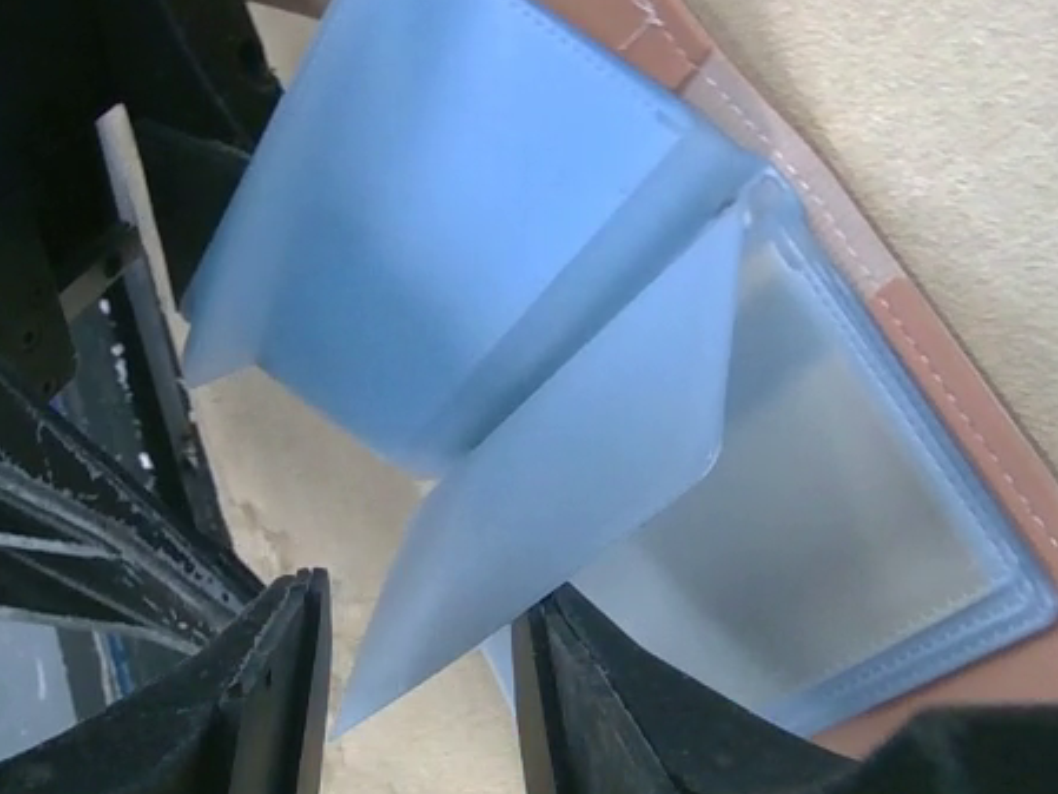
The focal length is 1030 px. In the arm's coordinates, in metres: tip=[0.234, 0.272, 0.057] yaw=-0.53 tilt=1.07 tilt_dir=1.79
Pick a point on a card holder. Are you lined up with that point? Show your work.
Card holder: pixel (517, 269)
Spot straight below the gripper: (422, 620)
Gap right in the picture: about -0.003 m
Gap up in the picture: about 0.052 m
Picture right, in the arm's axes = (cos(yaw), sin(yaw)) = (cos(-0.53), sin(-0.53)) = (0.863, -0.506)
Picture up, in the arm's axes = (-sin(yaw), cos(yaw)) = (0.506, 0.863)
Move = gap right * picture right + gap up * picture up = -0.003 * (0.863, -0.506) + 0.052 * (0.506, 0.863) = (0.024, 0.046) m
New position = tip + move = (0.234, 0.272) + (0.024, 0.046) = (0.258, 0.318) m
Distance to move = sqrt(0.024^2 + 0.046^2) = 0.052 m
Lined up (within 0.02 m)? 0.052 >= 0.02, so no
